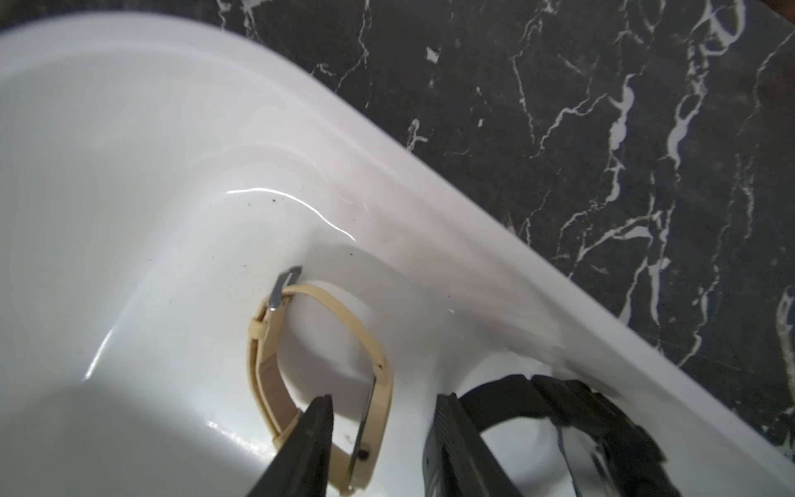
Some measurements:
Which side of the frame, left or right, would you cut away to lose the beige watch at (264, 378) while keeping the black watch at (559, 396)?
Left.
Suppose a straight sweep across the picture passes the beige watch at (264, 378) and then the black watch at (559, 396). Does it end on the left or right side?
Right.
